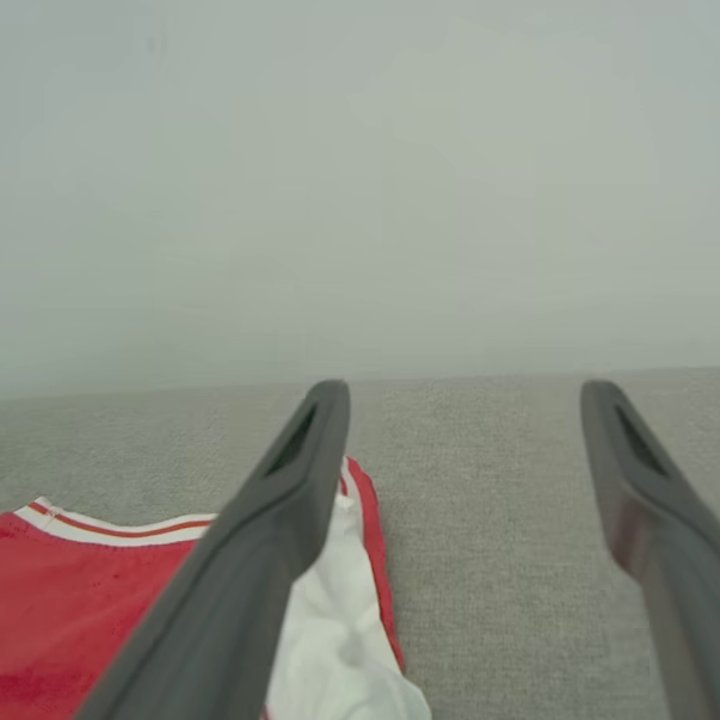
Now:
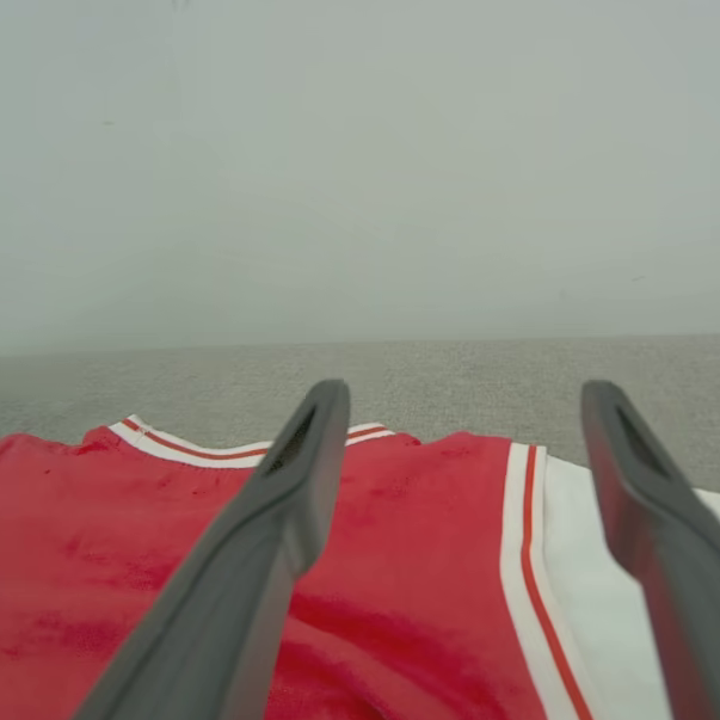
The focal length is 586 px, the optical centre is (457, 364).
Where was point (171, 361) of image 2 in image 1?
[146, 404]
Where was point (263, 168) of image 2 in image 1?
[237, 214]
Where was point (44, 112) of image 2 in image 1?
[21, 161]
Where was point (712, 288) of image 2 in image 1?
[670, 323]
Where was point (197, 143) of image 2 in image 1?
[172, 191]
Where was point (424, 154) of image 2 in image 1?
[393, 200]
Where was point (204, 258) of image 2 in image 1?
[179, 300]
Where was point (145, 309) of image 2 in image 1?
[120, 351]
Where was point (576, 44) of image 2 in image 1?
[534, 98]
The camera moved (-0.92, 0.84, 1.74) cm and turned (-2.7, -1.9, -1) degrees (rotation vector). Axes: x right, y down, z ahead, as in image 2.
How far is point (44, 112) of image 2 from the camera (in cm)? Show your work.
Match in image 1: (21, 161)
Lens distortion: too large to triangulate
Depth by eye ≈ 54.5 cm
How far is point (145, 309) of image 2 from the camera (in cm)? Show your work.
Match in image 1: (120, 351)
Lens distortion: small
With the camera's turn undone = (120, 351) rotated by (2.7, 1.9, 1) degrees = (145, 318)
Parallax in y = 318 - 309 = 9 px, too small to triangulate
Depth by eye ≈ 63.4 cm
